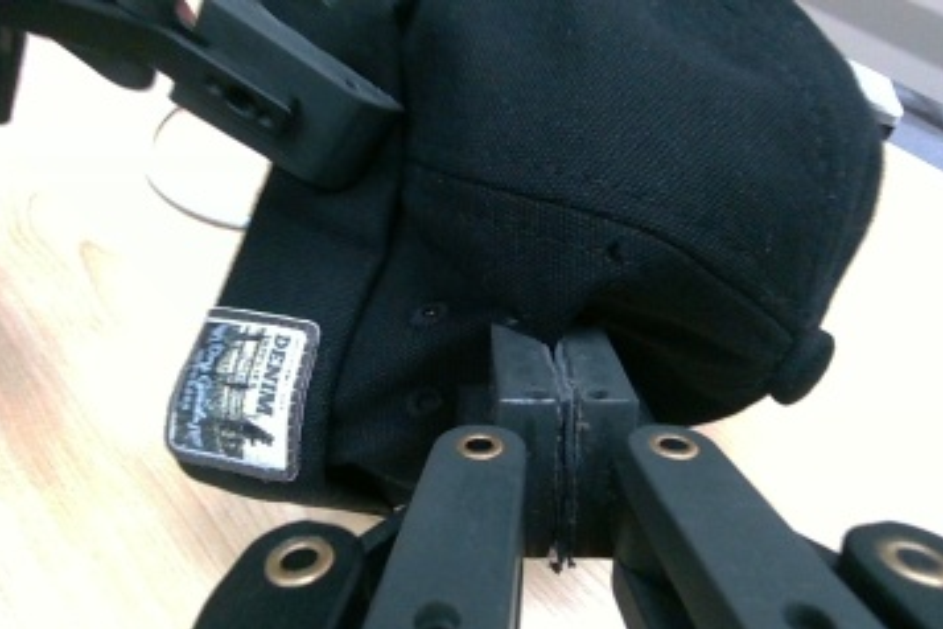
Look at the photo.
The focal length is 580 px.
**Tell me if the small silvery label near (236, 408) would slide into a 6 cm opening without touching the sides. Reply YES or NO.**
YES

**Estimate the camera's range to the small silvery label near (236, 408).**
The depth is 11.6 cm.

